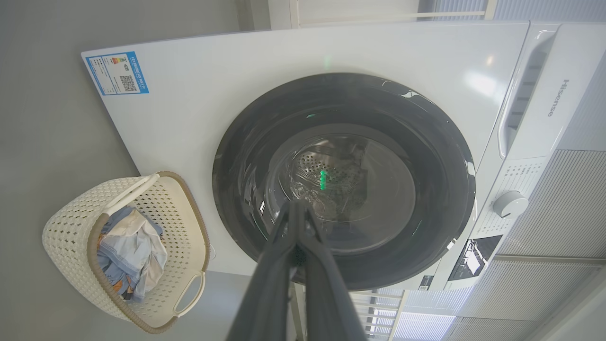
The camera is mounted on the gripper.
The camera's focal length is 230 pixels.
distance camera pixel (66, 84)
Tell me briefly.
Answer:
Depth: 37.6 cm.
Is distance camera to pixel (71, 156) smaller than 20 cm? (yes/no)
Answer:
No.
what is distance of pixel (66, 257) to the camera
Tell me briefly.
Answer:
Somewhere near 32.5 cm.
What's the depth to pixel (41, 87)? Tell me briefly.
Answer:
About 34.0 cm.
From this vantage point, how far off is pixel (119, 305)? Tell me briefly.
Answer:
Roughly 33.6 cm.
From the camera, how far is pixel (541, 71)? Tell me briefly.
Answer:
28.8 cm or so.
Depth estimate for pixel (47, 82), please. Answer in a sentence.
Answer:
It's 34.7 cm away.
